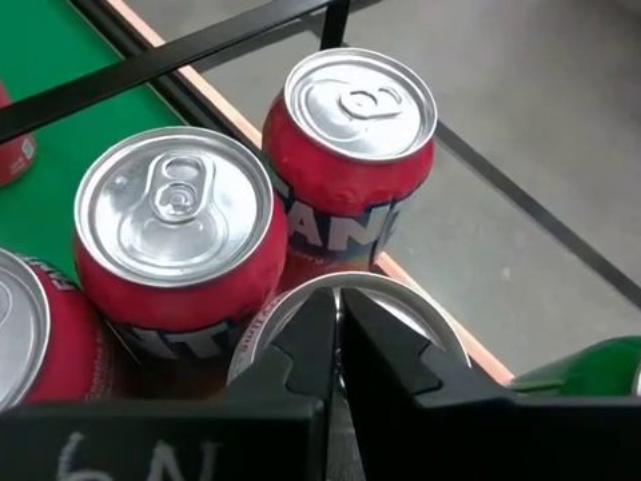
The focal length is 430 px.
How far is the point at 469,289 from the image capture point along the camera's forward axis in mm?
1268

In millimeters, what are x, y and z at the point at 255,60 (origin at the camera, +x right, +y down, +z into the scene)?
(-240, -662, 1579)

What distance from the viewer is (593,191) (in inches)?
60.12

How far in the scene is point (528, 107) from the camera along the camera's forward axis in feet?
5.54

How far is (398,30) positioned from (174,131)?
6.323ft

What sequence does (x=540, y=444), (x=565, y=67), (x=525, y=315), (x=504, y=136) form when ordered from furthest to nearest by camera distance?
(x=565, y=67), (x=504, y=136), (x=525, y=315), (x=540, y=444)

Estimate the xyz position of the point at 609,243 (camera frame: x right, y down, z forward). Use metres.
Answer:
(0.935, 0.011, 1.428)

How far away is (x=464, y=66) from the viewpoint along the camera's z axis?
1758 mm

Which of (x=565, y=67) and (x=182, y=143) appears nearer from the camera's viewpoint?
(x=182, y=143)

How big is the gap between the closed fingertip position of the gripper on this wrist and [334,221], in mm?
52

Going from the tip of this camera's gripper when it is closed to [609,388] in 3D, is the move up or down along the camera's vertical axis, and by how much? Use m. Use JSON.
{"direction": "down", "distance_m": 0.022}

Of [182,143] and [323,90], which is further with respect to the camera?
[323,90]

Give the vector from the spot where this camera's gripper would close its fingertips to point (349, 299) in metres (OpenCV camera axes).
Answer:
(0.000, -0.005, -0.013)

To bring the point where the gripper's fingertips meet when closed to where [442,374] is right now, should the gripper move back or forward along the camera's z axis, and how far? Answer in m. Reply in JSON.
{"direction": "back", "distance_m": 0.045}

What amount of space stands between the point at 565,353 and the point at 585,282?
25.8 cm

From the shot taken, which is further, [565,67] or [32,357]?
[565,67]

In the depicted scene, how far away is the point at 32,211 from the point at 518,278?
1.30 m

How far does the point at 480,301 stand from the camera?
1.25 meters

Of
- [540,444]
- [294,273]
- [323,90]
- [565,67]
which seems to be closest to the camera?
[540,444]

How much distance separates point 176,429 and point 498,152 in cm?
167.5

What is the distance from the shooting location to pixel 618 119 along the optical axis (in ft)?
5.68

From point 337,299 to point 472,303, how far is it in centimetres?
123.2

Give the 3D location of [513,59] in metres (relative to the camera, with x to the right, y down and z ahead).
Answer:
(0.805, -0.757, 1.826)

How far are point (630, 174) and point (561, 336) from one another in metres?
0.76

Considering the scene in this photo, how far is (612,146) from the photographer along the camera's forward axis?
1652mm

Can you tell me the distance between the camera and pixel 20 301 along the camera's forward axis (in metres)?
0.10

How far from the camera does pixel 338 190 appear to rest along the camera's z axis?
5.74 inches
